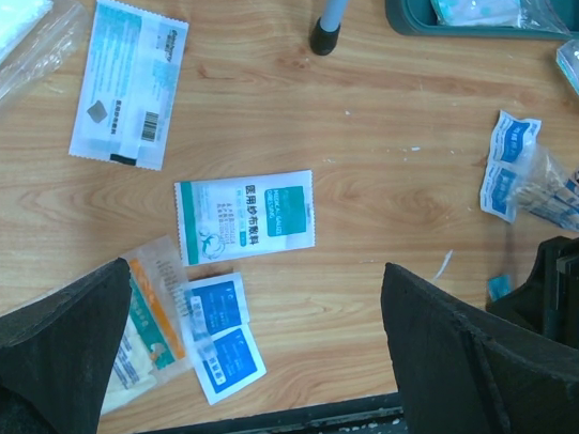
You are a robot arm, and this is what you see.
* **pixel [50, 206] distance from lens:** 28.7 centimetres.
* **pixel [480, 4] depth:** 38.7 centimetres.
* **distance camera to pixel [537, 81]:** 43.8 centimetres.
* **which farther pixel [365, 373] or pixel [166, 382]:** Pixel [365, 373].
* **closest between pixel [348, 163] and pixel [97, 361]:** Pixel [97, 361].
